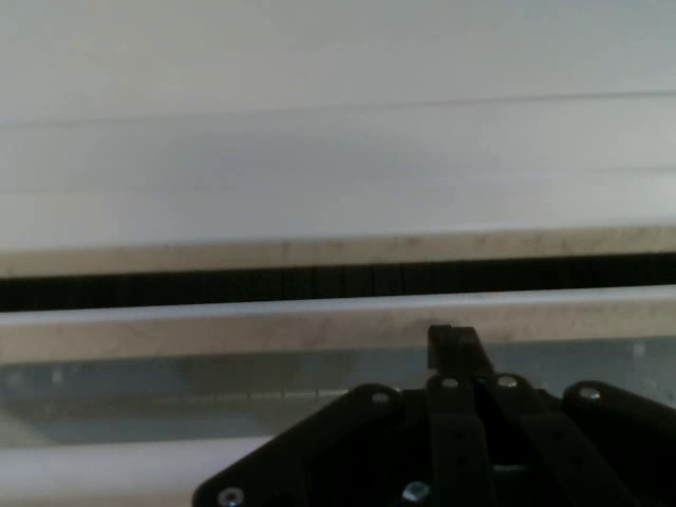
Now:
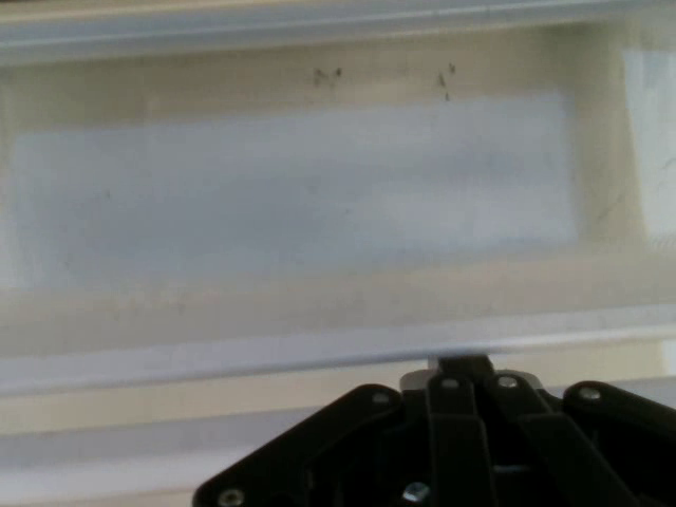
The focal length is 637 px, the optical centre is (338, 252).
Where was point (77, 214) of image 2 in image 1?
out of view
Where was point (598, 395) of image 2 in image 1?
on the gripper
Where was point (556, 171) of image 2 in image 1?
out of view
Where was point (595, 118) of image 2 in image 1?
out of view
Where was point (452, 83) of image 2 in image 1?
out of view
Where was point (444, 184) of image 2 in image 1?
out of view
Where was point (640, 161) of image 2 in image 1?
out of view
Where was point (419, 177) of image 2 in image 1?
out of view
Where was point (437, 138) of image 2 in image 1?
out of view
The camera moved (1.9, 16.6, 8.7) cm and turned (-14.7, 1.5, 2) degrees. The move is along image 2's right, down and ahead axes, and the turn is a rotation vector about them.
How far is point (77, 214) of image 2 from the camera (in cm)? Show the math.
Match in image 1: out of view, so can't triangulate
Depth ≈ 37.3 cm
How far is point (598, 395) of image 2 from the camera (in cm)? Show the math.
Match in image 1: it moves with the camera, so can't triangulate
Depth ≈ 13.4 cm
